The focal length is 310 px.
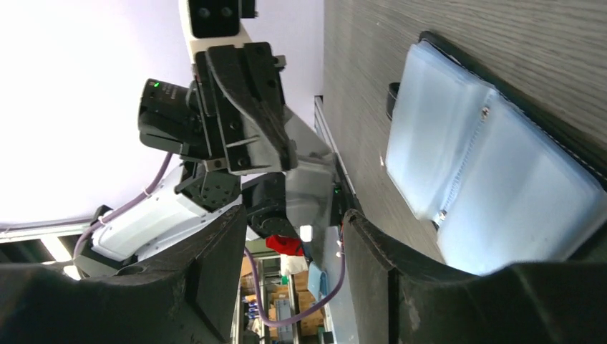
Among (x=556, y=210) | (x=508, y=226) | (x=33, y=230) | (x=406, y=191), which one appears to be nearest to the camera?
(x=556, y=210)

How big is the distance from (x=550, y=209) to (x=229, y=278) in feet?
0.370

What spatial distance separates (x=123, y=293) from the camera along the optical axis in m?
0.045

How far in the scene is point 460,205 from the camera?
162 millimetres

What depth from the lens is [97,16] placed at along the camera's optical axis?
1.763ft

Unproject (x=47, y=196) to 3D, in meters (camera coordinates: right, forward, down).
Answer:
(-0.613, 0.744, 0.049)

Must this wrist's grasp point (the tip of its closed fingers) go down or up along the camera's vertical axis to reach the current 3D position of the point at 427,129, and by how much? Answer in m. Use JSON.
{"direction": "up", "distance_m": 0.045}

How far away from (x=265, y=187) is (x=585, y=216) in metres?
0.370

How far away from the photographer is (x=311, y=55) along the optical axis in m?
0.631

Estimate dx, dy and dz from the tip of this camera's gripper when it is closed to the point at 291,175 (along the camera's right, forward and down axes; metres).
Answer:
(-0.002, 0.044, -0.018)

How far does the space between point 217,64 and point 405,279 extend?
0.693 ft

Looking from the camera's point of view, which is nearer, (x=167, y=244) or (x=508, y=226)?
(x=508, y=226)

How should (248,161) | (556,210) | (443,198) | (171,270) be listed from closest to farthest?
(171,270)
(556,210)
(443,198)
(248,161)

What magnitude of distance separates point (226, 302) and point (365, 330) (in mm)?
46

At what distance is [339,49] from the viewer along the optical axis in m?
0.440

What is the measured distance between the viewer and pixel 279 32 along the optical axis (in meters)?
0.595

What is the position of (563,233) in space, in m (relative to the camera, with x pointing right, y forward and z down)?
(0.086, 0.100, 0.019)

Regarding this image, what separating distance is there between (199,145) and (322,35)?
0.391 meters

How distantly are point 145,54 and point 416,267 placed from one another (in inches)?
25.76

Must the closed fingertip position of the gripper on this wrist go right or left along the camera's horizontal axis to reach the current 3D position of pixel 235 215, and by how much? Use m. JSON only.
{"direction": "left", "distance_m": 0.023}

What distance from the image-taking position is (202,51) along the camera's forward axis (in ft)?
0.779

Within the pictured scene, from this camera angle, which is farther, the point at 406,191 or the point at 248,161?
the point at 248,161

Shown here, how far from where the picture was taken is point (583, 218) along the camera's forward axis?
3.73 inches

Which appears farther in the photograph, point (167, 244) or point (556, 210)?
point (167, 244)

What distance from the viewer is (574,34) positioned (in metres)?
0.104

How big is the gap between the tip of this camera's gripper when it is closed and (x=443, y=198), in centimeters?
9.4

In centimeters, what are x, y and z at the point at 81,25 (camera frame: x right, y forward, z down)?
(-38.6, 54.2, -26.6)
